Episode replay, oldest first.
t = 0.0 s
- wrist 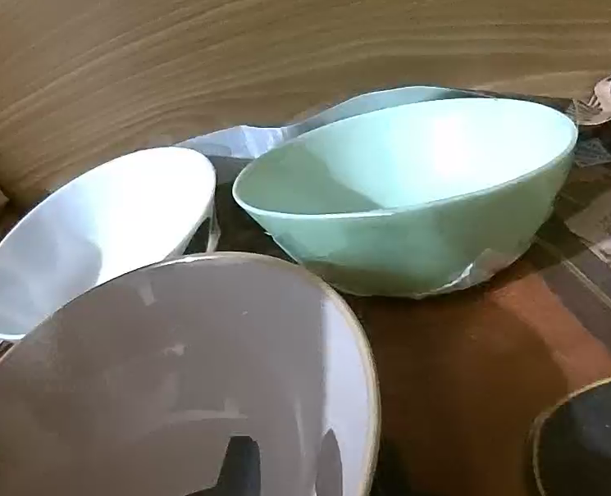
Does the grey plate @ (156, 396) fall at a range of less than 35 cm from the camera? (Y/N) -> Y.
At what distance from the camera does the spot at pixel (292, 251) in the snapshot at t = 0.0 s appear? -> Approximately 18.6 cm.
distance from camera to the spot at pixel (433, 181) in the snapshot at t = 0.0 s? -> Approximately 25.4 cm.
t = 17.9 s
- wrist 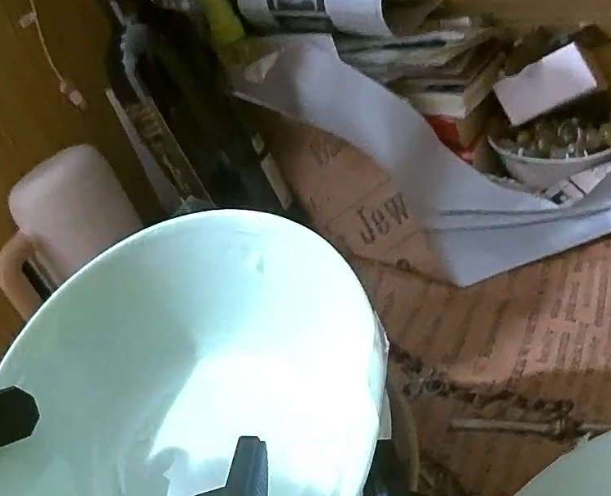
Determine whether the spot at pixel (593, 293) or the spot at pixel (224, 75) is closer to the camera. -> The spot at pixel (593, 293).
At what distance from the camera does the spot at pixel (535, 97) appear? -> Approximately 31.6 cm.
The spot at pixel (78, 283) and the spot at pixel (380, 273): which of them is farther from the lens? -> The spot at pixel (380, 273).
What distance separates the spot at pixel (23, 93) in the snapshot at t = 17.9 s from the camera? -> Approximately 34.6 cm.
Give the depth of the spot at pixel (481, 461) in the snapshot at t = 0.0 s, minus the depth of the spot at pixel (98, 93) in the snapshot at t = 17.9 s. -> -25.6 cm.
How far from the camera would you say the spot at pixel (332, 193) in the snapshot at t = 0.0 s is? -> Approximately 25.7 cm.
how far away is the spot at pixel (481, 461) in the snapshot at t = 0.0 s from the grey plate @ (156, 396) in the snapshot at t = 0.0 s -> Approximately 11.6 cm.
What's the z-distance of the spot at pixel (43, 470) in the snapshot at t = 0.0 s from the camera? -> Approximately 15.6 cm.
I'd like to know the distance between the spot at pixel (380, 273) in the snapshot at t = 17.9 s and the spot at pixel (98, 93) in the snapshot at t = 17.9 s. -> Approximately 27.6 cm.
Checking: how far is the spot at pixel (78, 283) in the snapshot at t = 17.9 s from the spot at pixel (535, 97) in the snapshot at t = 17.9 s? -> Approximately 30.3 cm.
